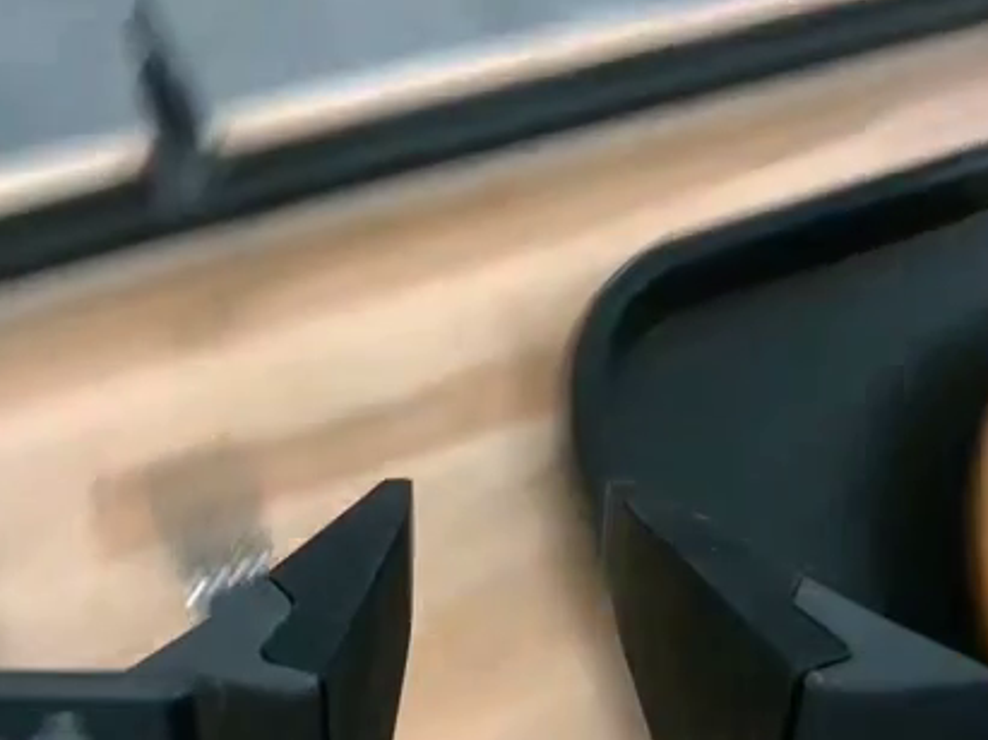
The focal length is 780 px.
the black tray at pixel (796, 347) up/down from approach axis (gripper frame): down 3 cm
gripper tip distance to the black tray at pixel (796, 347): 20 cm
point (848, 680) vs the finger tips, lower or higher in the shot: lower
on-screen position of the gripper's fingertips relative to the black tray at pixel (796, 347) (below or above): below
